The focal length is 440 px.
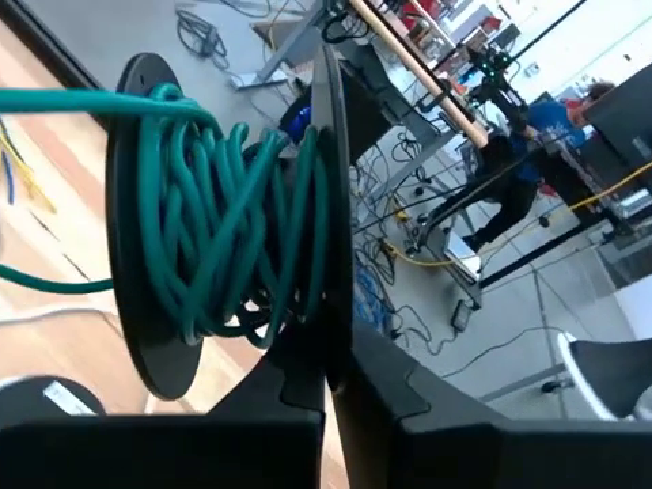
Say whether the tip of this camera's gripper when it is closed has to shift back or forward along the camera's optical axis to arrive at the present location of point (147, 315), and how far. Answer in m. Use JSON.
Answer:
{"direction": "back", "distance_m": 0.017}

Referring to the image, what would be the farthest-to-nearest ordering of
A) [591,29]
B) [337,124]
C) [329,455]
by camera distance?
[591,29], [329,455], [337,124]

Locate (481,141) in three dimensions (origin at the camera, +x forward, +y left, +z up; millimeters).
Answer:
(2135, -722, 481)

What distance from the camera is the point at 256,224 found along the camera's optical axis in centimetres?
9.5

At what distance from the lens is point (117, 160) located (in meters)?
0.084

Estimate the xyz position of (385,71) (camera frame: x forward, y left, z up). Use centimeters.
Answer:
(230.0, -29.7, 89.1)

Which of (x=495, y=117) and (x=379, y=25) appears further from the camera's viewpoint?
(x=495, y=117)

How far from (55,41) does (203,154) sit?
413mm

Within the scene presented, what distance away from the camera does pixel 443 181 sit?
3471 mm

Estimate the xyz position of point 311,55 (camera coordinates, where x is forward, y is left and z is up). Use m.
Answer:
(2.817, 0.098, 1.212)

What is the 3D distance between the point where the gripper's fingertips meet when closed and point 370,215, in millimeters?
2522

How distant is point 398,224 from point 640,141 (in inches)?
49.99

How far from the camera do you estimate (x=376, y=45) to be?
230.0 cm

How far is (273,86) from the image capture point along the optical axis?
2732 millimetres

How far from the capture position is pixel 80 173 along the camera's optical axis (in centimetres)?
35.4

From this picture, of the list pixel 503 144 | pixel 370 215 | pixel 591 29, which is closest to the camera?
pixel 370 215

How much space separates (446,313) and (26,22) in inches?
98.45

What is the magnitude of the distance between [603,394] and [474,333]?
1.336 meters

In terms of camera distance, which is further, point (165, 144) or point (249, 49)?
point (249, 49)

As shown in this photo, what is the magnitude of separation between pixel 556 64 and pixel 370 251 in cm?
272.3

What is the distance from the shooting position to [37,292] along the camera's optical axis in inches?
10.72

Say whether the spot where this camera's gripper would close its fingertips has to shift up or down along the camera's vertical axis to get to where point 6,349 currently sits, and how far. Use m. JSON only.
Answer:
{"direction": "down", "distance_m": 0.043}

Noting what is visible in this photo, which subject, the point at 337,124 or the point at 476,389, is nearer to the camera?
the point at 337,124

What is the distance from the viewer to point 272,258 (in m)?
0.099

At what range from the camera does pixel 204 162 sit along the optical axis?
0.097 metres

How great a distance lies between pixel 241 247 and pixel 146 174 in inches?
0.99

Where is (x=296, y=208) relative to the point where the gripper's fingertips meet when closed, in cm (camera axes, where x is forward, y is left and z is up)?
(-1.5, 0.7, 2.7)
